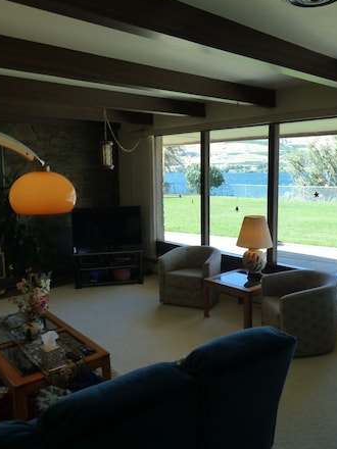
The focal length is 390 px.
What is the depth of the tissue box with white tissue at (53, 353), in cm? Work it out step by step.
Endpoints: (50, 330), (53, 369)
True size ≈ 27.9 cm
Size in pixels = √((53 − 50)² + (369 − 330)²) = 39 px
Depth = focal length × true size / size in pixels = 390 × 27.9 / 39 = 279.0 cm
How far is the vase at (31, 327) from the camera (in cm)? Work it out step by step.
Endpoints: (31, 319), (31, 340)
True size ≈ 17.1 cm
Size in pixels = 340 − 319 = 21 px
Depth = focal length × true size / size in pixels = 390 × 17.1 / 21 = 317.6 cm
